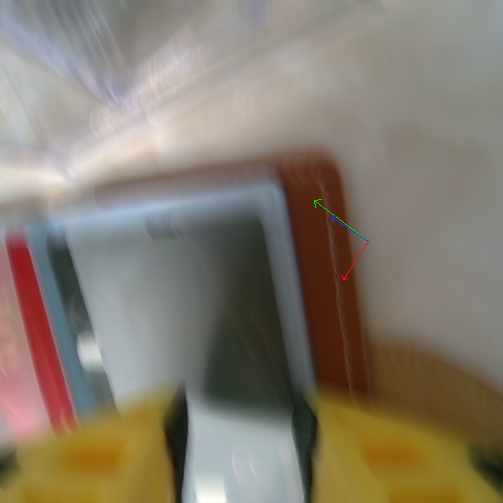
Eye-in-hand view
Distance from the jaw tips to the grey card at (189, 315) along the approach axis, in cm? Around 1.6 cm.
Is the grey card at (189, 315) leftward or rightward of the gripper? Left.
